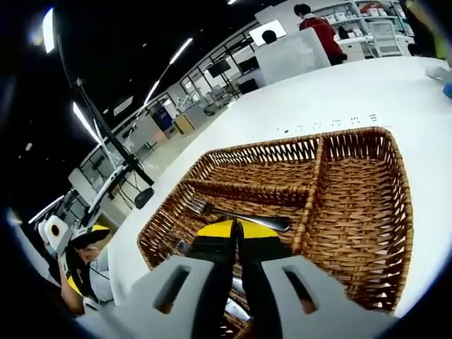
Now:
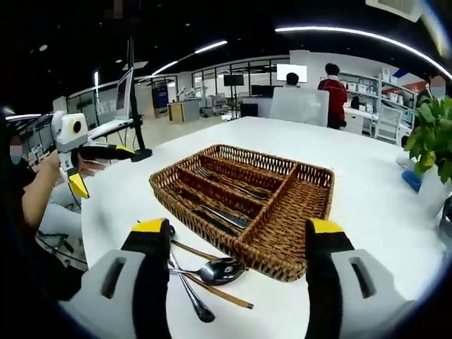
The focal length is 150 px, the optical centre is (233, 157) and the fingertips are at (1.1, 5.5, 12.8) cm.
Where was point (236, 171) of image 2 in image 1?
[233, 190]
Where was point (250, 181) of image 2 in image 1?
[258, 200]
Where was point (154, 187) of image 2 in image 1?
[143, 250]
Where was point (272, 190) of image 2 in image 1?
[296, 205]
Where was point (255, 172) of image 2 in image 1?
[262, 179]
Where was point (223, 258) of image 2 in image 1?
out of view
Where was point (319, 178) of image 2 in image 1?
[366, 145]
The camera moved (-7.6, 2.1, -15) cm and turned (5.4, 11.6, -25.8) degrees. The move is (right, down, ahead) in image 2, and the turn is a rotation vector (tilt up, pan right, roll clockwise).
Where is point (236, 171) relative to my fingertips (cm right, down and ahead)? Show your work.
Same point in image 1: (233, 190)
Lens distortion: small
Without the rotation = (233, 190) rotated by (-5.4, -11.6, 25.8) degrees = (184, 196)
Disparity in x = 184 - 236 = -52 px
Pixels from centre = 184 - 233 = -49 px
Depth = (focal length · move right - pixels from centre · move ahead) / disparity = (150 · (-7.6) - (-49) · (-15)) / (-52) = (-1140 - 735) / (-52) = -1875 / (-52) = 36.1 cm
Right of the camera ≈ 0.7 cm
Down from the camera ≈ 3.2 cm
Offset = (right, down, depth) - fingertips = (0.7, 3.2, 36.1) - (1.1, 5.5, 12.8) = (-0.4, -2.3, 23.3) cm
Between the fingers? no
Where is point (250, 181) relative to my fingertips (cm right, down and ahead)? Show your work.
Same point in image 1: (258, 200)
Lens distortion: small
Without the rotation = (258, 200) rotated by (-5.4, -11.6, 25.8) degrees = (204, 215)
Disparity in x = 204 - 250 = -46 px
Pixels from centre = 204 - 233 = -29 px
Depth = (focal length · move right - pixels from centre · move ahead) / disparity = (150 · (-7.6) - (-29) · (-15)) / (-46) = (-1140 - 435) / (-46) = -1575 / (-46) = 34.2 cm
Right of the camera = (x - centre x) · depth / focal length = (250 - 233) · 34.2 / 150 = 3.9 cm
Down from the camera = (y - centre y) · depth / focal length = (181 - 157) · 34.2 / 150 = 5.5 cm
Offset = (right, down, depth) - fingertips = (3.9, 5.5, 34.2) - (1.1, 5.5, 12.8) = (2.8, 0.0, 21.4) cm
Between the fingers? no
